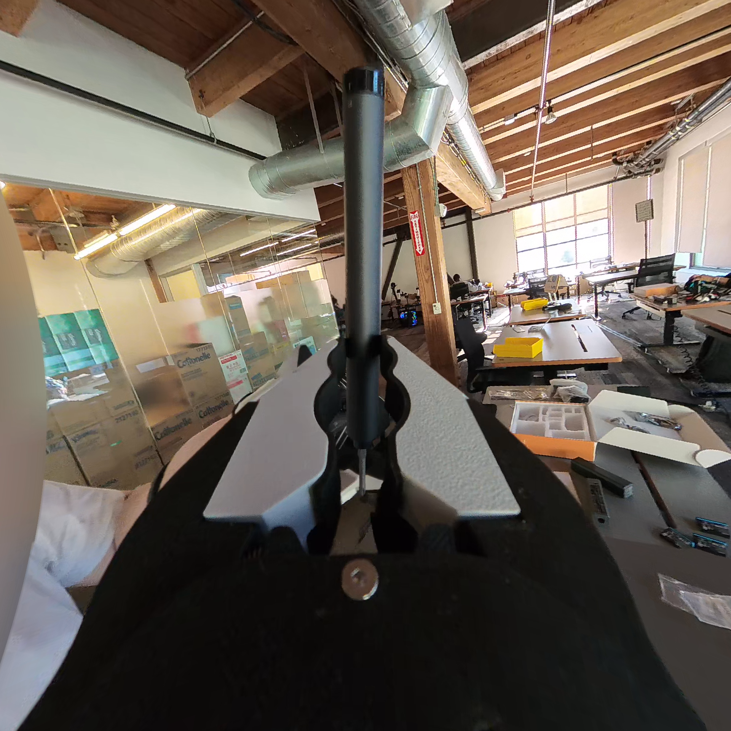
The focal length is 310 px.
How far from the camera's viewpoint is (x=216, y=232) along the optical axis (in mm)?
2730

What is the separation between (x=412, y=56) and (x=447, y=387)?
2.581 metres

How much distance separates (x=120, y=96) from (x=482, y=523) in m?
3.189

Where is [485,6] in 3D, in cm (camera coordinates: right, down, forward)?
(92.6, -277.0, 236.5)

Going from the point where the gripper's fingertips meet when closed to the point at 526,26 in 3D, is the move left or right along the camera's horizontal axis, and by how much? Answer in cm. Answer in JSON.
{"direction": "right", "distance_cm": 121.5}

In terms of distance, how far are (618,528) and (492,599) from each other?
1.159m

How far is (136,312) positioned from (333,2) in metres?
2.212

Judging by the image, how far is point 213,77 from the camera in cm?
240.7

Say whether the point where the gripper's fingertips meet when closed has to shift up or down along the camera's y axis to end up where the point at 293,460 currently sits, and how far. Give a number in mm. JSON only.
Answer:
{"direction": "down", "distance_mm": 36}

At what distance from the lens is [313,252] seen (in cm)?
393.1

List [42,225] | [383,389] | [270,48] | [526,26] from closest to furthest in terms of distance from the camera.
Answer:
[383,389], [270,48], [526,26], [42,225]

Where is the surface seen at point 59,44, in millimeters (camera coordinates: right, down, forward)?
(-1786, -1873, 1791)

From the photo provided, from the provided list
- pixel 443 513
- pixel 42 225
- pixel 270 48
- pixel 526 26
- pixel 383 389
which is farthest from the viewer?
pixel 42 225

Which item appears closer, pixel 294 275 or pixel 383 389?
pixel 383 389

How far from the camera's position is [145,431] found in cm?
216.0

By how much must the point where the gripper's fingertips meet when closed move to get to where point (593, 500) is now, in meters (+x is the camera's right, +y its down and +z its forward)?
(0.698, 0.426, 0.782)

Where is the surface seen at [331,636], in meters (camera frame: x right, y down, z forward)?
(-0.005, 0.039, 0.044)

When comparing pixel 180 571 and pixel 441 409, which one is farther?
pixel 441 409

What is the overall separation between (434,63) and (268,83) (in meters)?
1.759

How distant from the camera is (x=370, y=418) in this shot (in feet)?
0.489

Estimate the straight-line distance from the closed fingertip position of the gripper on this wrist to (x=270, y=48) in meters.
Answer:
3.051

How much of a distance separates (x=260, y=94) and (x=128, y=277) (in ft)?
10.595

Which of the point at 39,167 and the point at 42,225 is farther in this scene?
the point at 42,225

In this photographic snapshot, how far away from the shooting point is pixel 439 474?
0.236ft

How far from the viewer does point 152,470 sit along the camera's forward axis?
2180mm

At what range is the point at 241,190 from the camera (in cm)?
291.7

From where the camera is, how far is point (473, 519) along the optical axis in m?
0.063
